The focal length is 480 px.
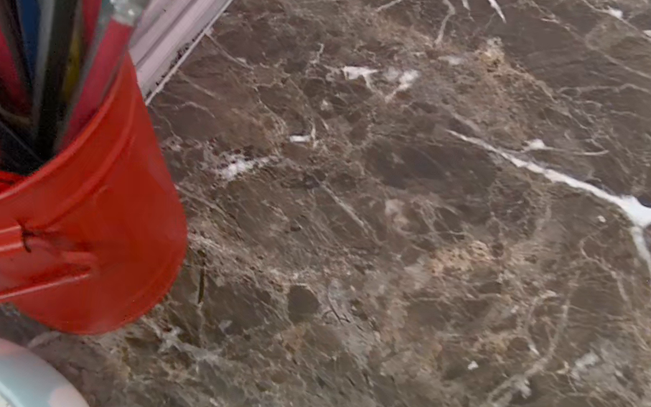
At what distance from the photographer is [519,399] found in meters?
0.215

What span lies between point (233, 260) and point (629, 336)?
0.613ft

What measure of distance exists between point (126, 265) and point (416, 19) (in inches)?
9.09

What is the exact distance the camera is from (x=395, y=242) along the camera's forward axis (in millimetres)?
246

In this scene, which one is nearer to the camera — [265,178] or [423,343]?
[423,343]

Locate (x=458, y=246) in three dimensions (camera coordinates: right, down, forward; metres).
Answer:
(0.064, 0.021, 0.248)

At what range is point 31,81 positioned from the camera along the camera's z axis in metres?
0.125

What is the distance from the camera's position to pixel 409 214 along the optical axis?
0.833ft

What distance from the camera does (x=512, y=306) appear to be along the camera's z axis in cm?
23.6

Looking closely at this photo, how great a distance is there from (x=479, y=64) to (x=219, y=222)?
0.177 meters

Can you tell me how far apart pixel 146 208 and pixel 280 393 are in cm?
9.6

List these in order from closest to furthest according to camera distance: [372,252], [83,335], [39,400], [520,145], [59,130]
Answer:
[59,130], [39,400], [83,335], [372,252], [520,145]

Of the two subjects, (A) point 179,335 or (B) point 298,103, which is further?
(B) point 298,103

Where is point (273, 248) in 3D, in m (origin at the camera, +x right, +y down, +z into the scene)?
(-0.027, 0.022, 0.238)

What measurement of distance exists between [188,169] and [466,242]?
14.8 centimetres

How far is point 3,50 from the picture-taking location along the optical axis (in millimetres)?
117

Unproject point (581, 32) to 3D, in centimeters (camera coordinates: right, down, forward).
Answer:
(15.1, -9.4, 32.2)

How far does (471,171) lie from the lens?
269mm

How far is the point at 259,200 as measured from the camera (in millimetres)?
250

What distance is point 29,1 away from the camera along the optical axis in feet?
0.365

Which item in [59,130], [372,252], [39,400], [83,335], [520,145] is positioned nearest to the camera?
[59,130]

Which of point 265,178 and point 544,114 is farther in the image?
point 544,114

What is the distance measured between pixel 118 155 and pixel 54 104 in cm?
2.4
